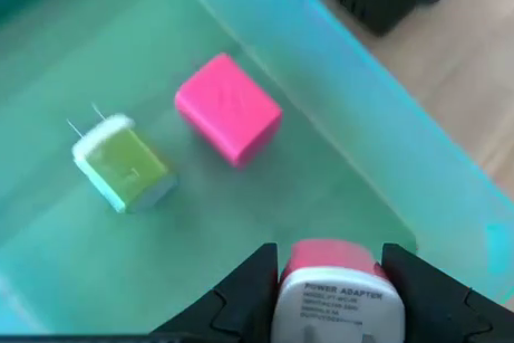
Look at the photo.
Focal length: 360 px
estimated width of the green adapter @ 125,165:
0.029 m.
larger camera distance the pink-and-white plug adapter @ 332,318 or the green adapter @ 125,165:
The green adapter.
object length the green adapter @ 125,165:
0.043 m.
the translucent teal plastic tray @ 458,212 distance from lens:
0.209 m.
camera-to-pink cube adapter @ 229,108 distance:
0.169 m.
